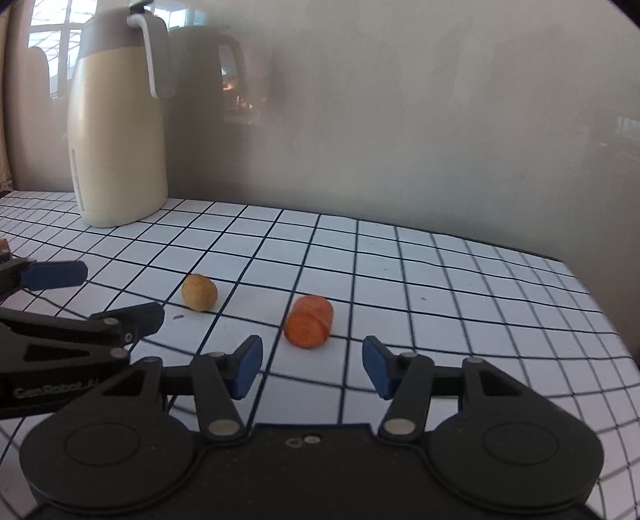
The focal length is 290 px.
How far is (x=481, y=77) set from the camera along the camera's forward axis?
0.265 metres

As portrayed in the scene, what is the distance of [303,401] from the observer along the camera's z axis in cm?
15.6

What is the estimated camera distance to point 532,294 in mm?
259

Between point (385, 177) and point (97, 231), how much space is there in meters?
0.368

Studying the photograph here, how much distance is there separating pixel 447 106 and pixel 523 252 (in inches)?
8.85

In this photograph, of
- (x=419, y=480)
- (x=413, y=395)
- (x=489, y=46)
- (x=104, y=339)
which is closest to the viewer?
(x=419, y=480)

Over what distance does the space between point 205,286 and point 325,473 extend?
174 mm

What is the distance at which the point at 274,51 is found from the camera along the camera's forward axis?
0.293 metres

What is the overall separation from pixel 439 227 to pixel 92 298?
40.9cm

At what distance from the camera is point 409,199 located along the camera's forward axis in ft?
1.211

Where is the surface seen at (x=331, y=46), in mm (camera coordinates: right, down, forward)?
(23, -269, 281)

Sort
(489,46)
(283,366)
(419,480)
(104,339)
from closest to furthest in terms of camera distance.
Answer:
1. (419,480)
2. (104,339)
3. (283,366)
4. (489,46)

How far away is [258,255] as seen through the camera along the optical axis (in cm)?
27.6

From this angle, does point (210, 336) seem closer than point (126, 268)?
Yes

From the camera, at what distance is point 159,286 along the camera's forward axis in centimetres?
22.5

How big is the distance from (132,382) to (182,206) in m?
0.329

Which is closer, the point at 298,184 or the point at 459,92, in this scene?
the point at 459,92

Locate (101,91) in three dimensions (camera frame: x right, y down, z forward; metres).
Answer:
(-0.226, -0.194, 0.216)

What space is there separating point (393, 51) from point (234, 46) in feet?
0.650

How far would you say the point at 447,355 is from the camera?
189 millimetres

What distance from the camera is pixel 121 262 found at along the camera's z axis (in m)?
0.246

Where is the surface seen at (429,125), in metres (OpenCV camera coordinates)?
(0.142, -0.180, 0.314)

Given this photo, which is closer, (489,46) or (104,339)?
(104,339)
